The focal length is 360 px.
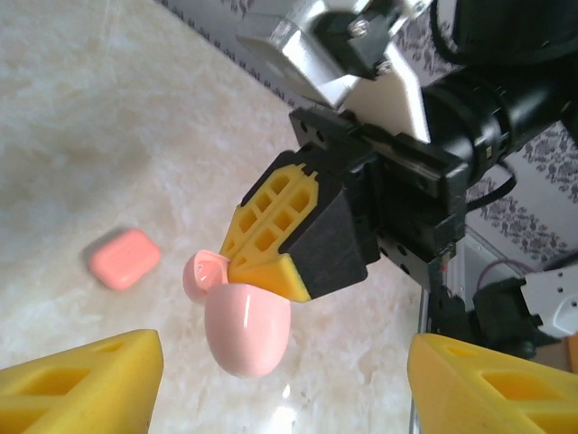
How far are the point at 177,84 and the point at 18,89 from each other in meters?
0.195

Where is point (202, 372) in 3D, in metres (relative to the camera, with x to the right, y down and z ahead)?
(-0.075, 0.142, 0.329)

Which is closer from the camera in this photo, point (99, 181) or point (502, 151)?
point (502, 151)

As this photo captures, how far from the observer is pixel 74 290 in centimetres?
30.9

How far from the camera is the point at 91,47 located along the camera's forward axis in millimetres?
461

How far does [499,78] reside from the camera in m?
0.174

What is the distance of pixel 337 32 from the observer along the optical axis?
113 millimetres

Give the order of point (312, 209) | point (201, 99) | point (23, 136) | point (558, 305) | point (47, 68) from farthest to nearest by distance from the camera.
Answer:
point (201, 99)
point (47, 68)
point (558, 305)
point (23, 136)
point (312, 209)

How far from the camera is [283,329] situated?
5.64 inches

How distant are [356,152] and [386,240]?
5.1cm

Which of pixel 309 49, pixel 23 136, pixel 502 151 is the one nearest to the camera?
pixel 309 49

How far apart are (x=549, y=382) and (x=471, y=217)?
29.40 inches

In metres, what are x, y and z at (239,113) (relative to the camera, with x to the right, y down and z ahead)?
(-0.067, -0.164, 0.548)

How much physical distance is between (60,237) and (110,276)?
0.208 ft

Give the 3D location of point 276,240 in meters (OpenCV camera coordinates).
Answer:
(-0.003, 0.009, 0.153)

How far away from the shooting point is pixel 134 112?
44.3 centimetres

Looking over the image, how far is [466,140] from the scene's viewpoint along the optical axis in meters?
0.167

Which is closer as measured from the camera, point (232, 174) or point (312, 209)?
point (312, 209)

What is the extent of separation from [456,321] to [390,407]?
158mm

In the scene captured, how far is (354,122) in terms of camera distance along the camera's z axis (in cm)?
17.6

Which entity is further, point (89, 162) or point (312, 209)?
point (89, 162)

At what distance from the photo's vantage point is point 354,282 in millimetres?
176

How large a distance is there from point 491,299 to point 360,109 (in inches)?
14.90
